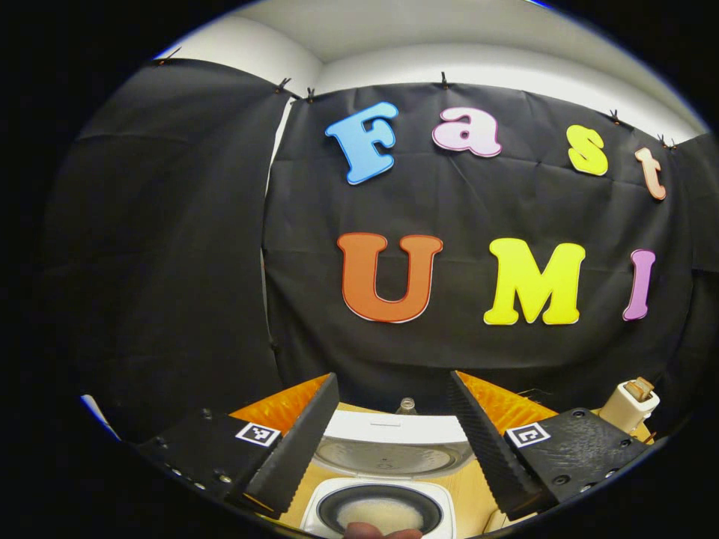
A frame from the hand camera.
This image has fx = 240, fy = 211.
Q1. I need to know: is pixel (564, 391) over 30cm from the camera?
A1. yes

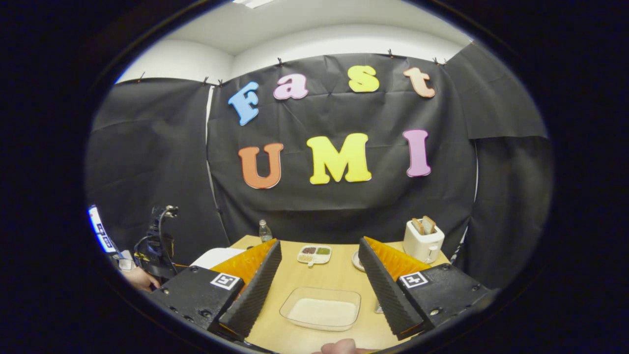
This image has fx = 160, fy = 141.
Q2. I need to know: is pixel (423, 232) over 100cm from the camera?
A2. no

